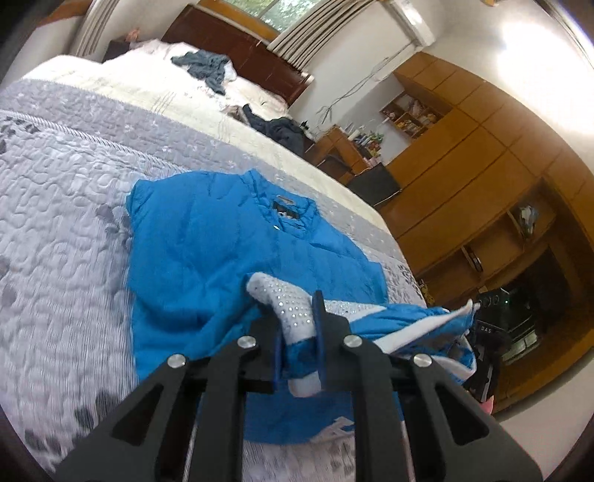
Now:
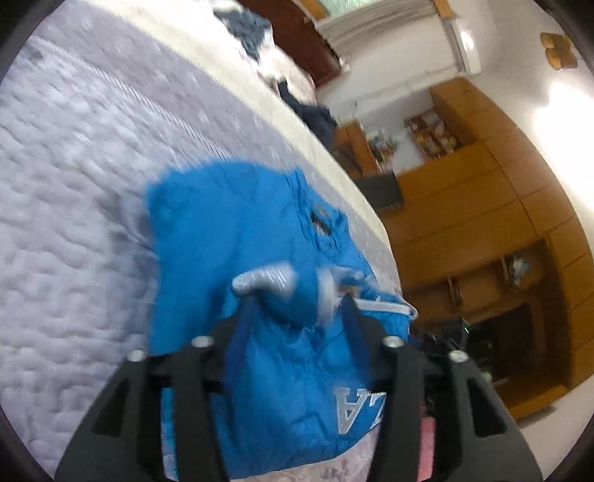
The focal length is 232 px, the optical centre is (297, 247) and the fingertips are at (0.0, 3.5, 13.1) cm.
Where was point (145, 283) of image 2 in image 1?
[128, 256]
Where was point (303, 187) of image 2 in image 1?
[258, 182]
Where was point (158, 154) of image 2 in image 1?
[133, 178]
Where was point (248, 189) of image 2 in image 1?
[204, 188]
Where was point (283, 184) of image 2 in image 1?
[237, 181]
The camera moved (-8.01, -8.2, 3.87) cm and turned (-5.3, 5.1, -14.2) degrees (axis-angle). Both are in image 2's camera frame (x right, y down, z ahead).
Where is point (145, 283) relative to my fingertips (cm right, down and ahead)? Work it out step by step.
In image 1: (128, 256)
Lens distortion: too large to triangulate
Estimated depth: about 14.5 cm
Right of the camera: about -11.4 cm
Down from the camera: about 2.7 cm
Offset = (right, down, depth) - fingertips = (-11.4, 2.7, 14.5) - (0.0, 3.5, 13.1) = (-11.4, -0.8, 1.4) cm
Would closing now pinch that exact spot? no
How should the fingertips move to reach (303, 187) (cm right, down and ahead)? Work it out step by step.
In image 1: (258, 182)
Lens distortion: small
Corrected for the turn = (258, 182) rotated by (5.3, -5.1, 14.2) degrees = (256, 146)
Parallax in x = 256 - 303 = -47 px
Pixels from centre = 256 - 297 = -41 px
Depth = (focal length * move right - pixels from centre * move ahead) / parallax = (232 * (-8.01) - (-41) * 3.87) / (-47) = (-1858.32 - (-158.67)) / (-47) = -1699.65 / (-47) = 36.2 cm
Right of the camera: about 0.8 cm
Down from the camera: about -9.6 cm
Offset = (right, down, depth) - fingertips = (0.8, -9.6, 36.2) - (0.0, 3.5, 13.1) = (0.8, -13.1, 23.1) cm
Would closing now pinch that exact spot? no
